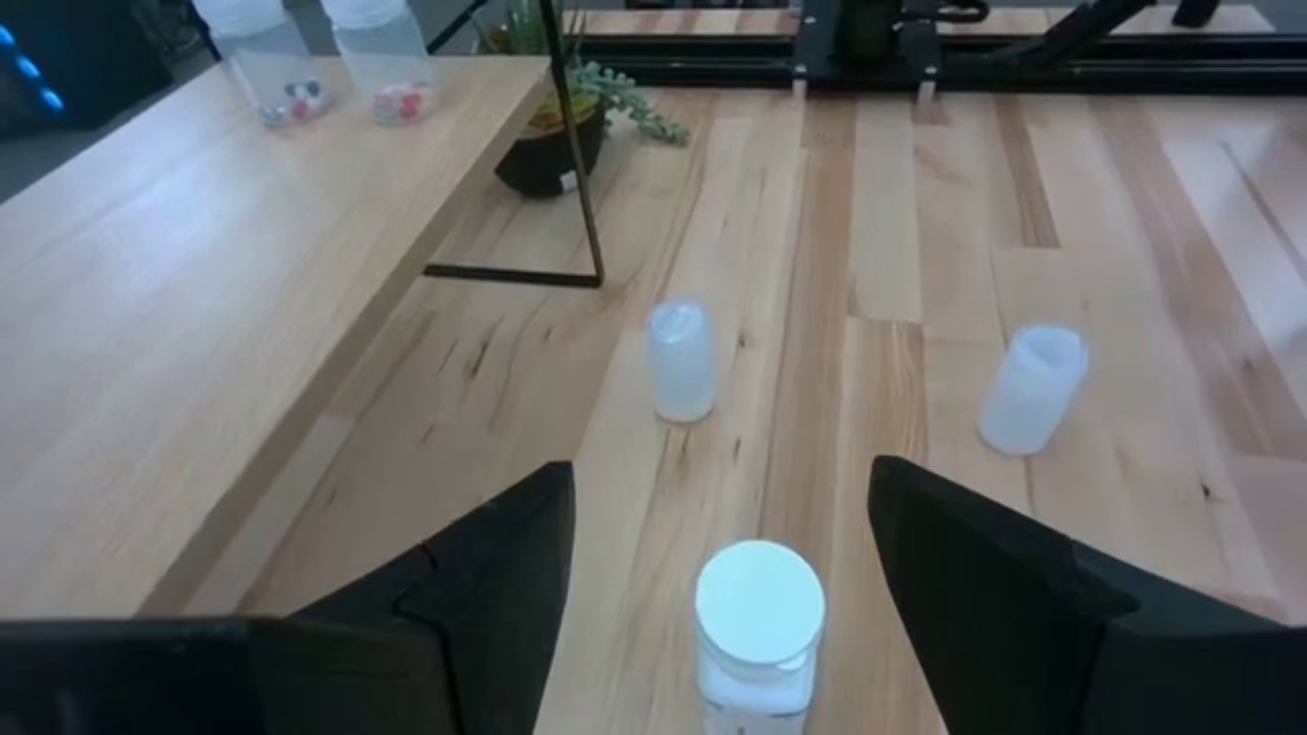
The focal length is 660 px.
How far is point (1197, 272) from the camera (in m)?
0.403
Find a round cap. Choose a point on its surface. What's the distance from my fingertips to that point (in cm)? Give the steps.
Where the fingertips would meet: pixel (720, 490), depth ≈ 11.0 cm
Round cap: pixel (760, 599), depth ≈ 20.1 cm
Ahead = object depth - fingertip depth = 20.1 - 11.0 = 9.1 cm
Right of the fingertips ≈ 2.1 cm
Down from the fingertips ≈ 4.9 cm
Straight-line distance = sqrt(ahead^2 + right^2 + down^2) = sqrt(9.1^2 + 2.1^2 + 4.9^2) = 10.5 cm
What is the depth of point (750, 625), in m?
0.196
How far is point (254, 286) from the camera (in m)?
0.224
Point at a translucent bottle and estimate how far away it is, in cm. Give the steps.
Pixel: (378, 33)
Edge pixels: (351, 68), (423, 41)
Apparent size = sqrt((423 - 351)^2 + (68 - 41)^2) = 77 px
Real size ≈ 3.4 cm
Distance = focal length * real size / apparent size = 660 * 3.4 / 77 = 29.1 cm
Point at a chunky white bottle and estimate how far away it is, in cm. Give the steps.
Pixel: (683, 364)
Edge pixels: (649, 364), (712, 358)
Apparent size = sqrt((712 - 649)^2 + (364 - 358)^2) = 63 px
Real size ≈ 3.1 cm
Distance = focal length * real size / apparent size = 660 * 3.1 / 63 = 32.5 cm
